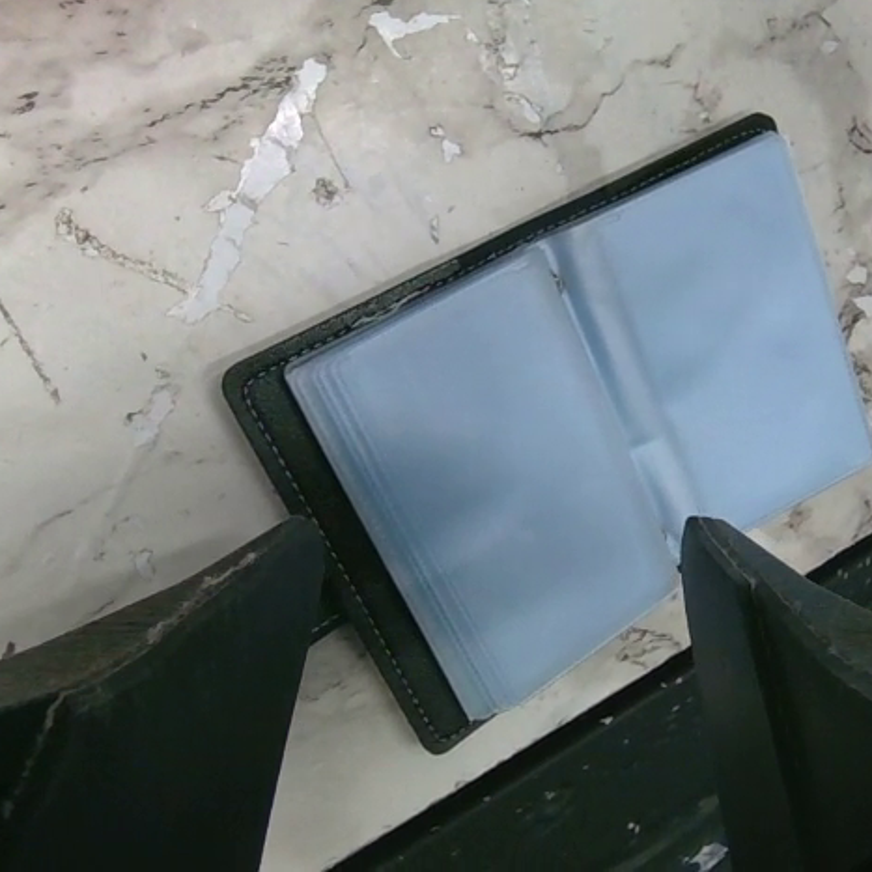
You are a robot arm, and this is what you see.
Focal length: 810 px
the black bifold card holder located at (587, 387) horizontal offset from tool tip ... Right: 0.018m
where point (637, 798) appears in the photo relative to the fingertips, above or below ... Below
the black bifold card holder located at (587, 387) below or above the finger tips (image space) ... Above
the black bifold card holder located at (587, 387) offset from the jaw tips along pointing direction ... 0.052m
